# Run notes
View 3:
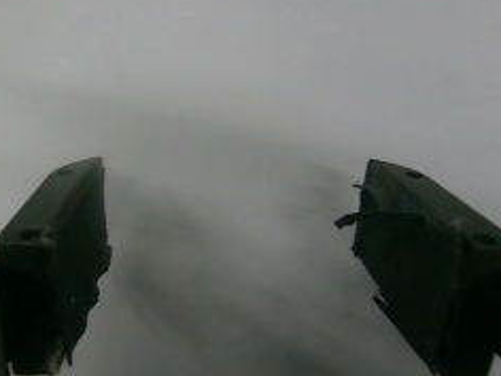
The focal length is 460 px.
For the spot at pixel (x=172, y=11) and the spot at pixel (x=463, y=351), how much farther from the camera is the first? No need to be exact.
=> Around 8 centimeters deeper.
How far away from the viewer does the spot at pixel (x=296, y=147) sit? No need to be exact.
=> Estimated at 14 centimeters.
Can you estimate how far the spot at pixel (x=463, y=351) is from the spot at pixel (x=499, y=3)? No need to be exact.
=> ~15 centimeters
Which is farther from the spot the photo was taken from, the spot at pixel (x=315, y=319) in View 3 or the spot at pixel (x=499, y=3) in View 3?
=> The spot at pixel (x=499, y=3) in View 3 is the farther one.
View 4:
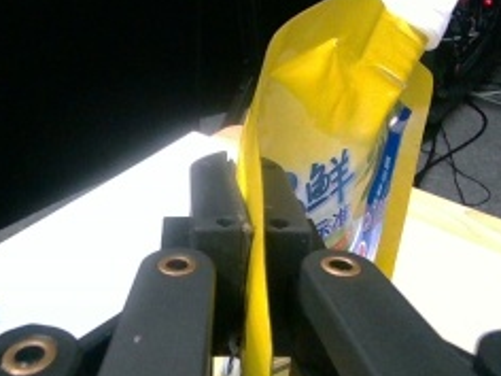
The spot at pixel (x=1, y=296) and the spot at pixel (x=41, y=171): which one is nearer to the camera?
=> The spot at pixel (x=1, y=296).
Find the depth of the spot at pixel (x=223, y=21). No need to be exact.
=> The camera is 146 centimeters from the spot at pixel (x=223, y=21).
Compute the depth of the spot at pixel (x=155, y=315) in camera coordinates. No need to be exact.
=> Close to 6 centimeters.
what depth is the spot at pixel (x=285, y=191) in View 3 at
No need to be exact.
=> The spot at pixel (x=285, y=191) in View 3 sits about 14 centimeters away.
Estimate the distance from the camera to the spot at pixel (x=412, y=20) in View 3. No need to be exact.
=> 17 centimeters, roughly.
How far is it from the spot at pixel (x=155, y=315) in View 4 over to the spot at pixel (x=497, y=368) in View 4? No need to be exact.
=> Somewhere around 4 centimeters.
